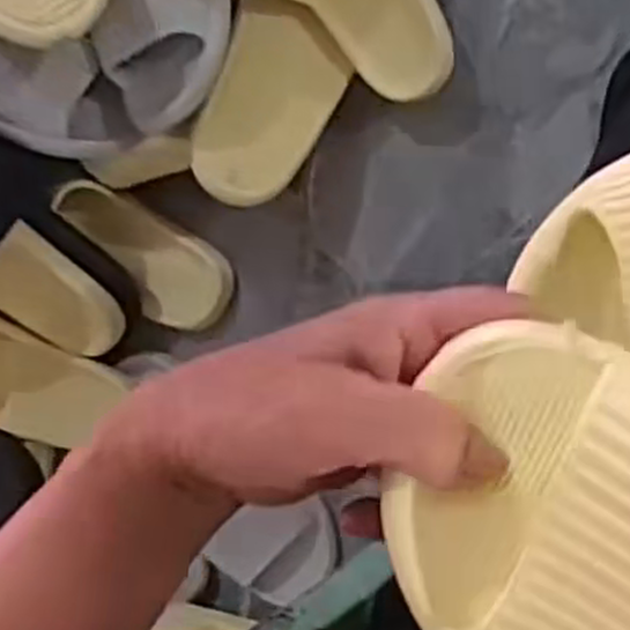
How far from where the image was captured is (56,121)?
75.0 cm

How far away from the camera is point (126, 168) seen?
32.55 inches

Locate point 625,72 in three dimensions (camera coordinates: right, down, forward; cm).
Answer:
(14.6, -11.3, 41.9)

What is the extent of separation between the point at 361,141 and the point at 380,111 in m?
0.03

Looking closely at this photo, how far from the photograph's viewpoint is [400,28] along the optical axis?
0.76 meters

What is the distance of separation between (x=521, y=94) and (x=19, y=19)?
41.4 cm

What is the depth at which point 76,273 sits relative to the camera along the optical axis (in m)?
0.83

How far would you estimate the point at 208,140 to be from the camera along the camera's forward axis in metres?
0.76

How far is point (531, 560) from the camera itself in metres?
0.22

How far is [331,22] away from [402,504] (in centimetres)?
59.5

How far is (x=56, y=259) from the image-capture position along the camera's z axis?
0.82 metres

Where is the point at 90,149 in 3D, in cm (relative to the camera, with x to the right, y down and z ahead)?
(-17.6, -13.0, 77.6)

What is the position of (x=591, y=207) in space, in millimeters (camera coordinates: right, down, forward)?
(102, -39, 326)

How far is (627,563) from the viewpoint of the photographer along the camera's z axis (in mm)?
204

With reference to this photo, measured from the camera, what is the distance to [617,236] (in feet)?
1.03

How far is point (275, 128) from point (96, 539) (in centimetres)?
53.7
